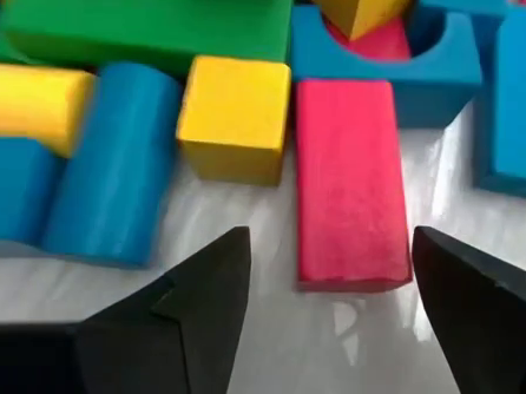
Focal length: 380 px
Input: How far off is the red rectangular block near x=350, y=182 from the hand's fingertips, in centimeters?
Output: 2.0 centimeters.
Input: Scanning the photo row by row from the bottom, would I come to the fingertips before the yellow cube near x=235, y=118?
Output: Yes.
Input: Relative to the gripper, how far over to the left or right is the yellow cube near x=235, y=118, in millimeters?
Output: Left by 27 millimeters.
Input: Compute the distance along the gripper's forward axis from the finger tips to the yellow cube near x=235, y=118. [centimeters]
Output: 1.4 centimeters.
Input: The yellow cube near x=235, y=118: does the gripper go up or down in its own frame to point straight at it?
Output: Up.
